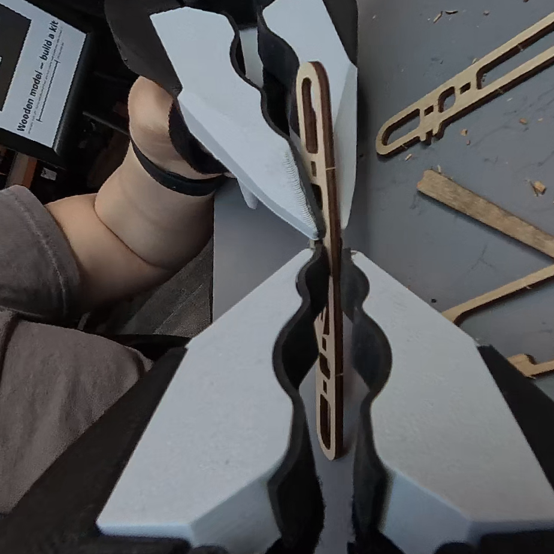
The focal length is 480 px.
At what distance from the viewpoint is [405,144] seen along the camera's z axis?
187mm

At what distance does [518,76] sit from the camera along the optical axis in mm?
148

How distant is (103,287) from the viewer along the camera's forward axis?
43.0 centimetres

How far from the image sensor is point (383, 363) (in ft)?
0.303

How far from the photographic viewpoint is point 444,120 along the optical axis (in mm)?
171

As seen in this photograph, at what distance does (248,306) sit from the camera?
0.109 m

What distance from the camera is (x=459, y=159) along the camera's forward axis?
0.163 meters

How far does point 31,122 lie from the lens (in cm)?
76.7

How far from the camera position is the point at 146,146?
265 millimetres
